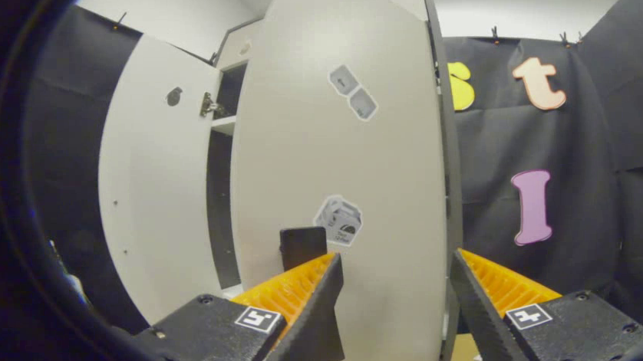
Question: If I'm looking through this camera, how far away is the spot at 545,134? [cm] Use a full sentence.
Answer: The camera is separated from the spot at 545,134 by 55.9 cm.

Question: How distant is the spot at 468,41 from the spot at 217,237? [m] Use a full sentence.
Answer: The estimated distance from the spot at 468,41 to the spot at 217,237 is 1.188 m.

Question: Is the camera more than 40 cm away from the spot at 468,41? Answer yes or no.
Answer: Yes.

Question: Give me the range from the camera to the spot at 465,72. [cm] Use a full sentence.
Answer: The spot at 465,72 lies at roughly 72.8 cm from the camera.

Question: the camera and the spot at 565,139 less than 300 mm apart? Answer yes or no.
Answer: No.

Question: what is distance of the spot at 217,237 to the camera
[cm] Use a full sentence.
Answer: From the lens, the spot at 217,237 is about 53.7 cm away.

